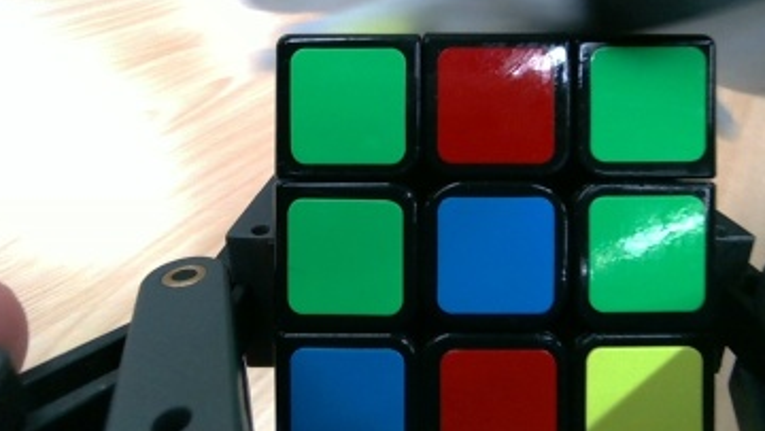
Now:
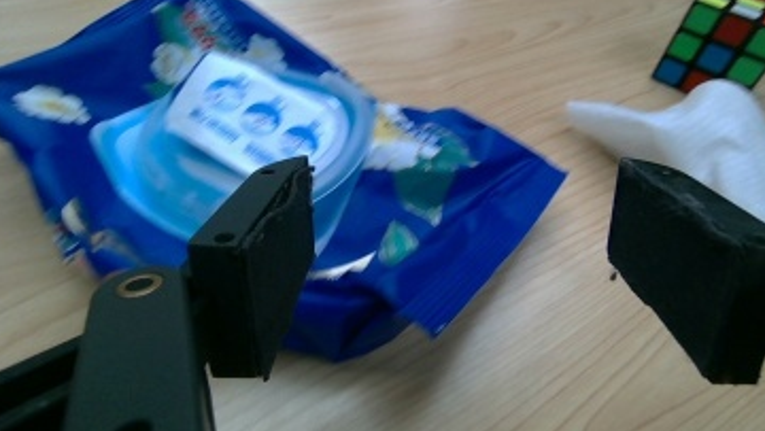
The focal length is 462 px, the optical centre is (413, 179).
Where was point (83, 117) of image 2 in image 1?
out of view
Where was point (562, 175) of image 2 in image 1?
hidden
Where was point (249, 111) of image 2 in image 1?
out of view
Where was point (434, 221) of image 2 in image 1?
out of view
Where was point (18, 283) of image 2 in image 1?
out of view
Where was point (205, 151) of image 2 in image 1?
out of view
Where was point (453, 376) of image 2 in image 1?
out of view
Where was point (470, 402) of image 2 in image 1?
out of view
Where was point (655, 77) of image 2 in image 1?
hidden
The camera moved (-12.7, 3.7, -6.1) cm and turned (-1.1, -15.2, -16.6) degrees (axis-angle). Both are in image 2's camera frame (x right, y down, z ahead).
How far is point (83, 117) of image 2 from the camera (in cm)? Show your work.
Same point in image 1: out of view, so can't triangulate
Depth by eye ≈ 17.4 cm
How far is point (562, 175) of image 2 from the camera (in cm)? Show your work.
Same point in image 1: hidden, so can't triangulate
Depth by eye ≈ 19.8 cm
